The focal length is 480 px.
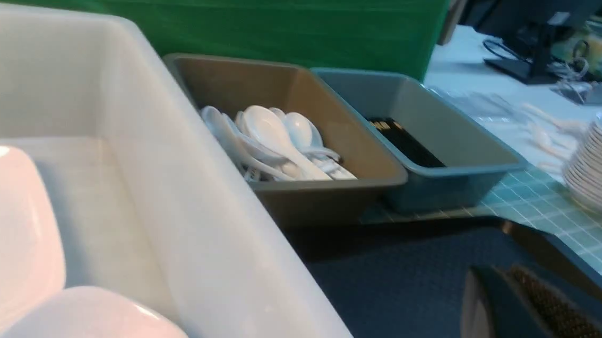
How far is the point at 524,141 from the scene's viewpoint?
100.1cm

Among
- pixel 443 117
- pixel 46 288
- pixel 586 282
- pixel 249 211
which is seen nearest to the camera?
pixel 249 211

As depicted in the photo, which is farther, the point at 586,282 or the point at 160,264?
the point at 586,282

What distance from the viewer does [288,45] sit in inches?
29.56

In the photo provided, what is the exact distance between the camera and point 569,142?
1065 mm

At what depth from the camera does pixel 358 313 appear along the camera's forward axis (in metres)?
0.471

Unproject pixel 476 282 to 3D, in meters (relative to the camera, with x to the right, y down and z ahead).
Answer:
(0.039, 0.025, 0.106)

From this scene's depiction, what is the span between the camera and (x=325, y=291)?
0.487 meters

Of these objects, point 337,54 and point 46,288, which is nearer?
point 46,288

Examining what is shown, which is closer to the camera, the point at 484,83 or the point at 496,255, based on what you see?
the point at 496,255

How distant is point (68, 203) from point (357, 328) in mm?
316

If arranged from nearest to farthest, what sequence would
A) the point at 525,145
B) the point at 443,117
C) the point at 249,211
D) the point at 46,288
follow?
the point at 249,211, the point at 46,288, the point at 443,117, the point at 525,145

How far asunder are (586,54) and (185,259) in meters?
1.608

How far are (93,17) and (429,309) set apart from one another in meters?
0.494

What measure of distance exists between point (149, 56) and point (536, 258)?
54.5 centimetres

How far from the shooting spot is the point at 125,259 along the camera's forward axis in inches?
17.75

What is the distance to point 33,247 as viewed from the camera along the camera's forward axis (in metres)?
0.437

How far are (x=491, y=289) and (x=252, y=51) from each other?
0.674 m

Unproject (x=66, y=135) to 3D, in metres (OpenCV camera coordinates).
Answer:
(-0.286, -0.040, 0.601)

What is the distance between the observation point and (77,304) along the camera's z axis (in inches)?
14.92

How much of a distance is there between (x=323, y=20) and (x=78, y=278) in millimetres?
515

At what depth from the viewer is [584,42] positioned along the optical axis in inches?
60.58

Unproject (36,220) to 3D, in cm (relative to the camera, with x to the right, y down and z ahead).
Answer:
(-25.1, 4.9, 46.7)
